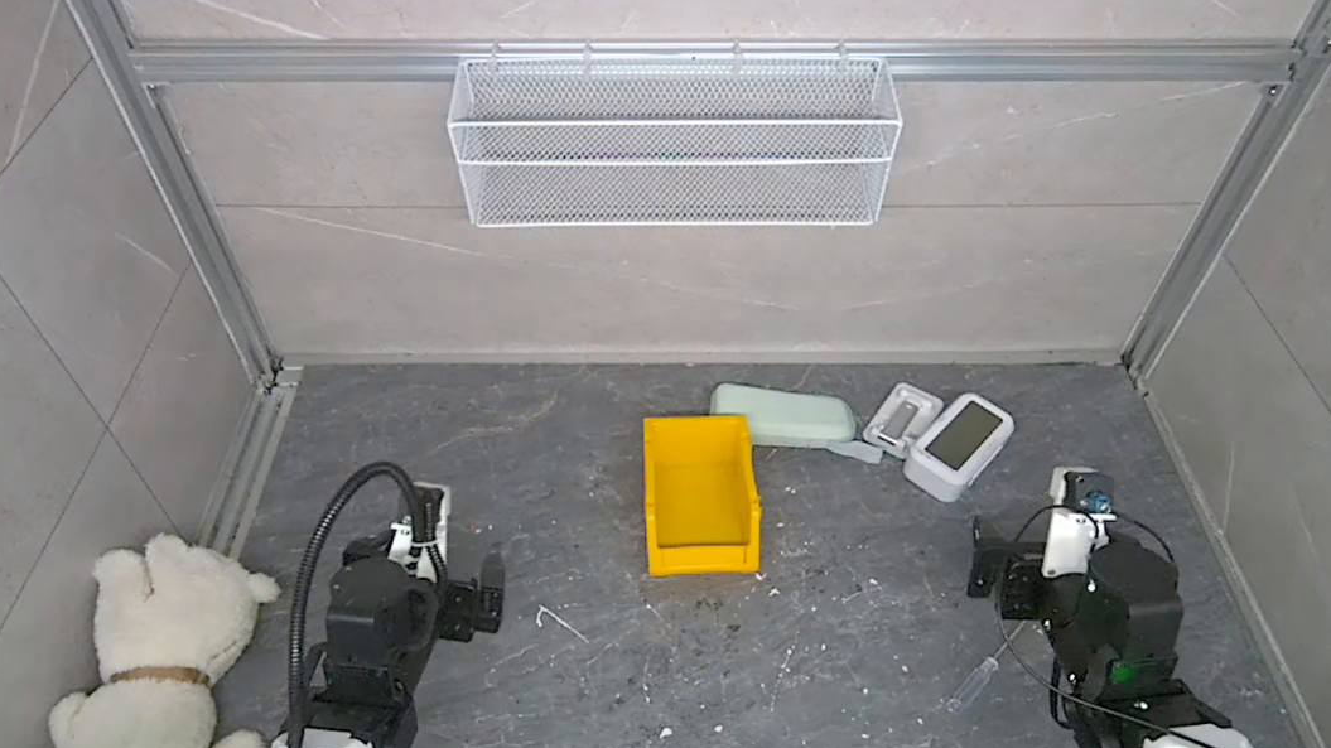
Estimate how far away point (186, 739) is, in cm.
84.7
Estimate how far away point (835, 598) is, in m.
1.007
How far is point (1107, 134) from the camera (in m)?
1.020
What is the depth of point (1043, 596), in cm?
76.8
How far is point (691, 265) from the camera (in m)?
1.165
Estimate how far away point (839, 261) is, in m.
1.151
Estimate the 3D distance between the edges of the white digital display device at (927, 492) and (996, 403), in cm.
15.6
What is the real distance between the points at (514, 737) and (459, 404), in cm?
45.8
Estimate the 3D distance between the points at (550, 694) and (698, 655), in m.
0.157
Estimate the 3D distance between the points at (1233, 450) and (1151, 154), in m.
0.368
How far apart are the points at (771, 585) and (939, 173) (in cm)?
50.9
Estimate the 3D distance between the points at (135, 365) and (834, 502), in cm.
79.5
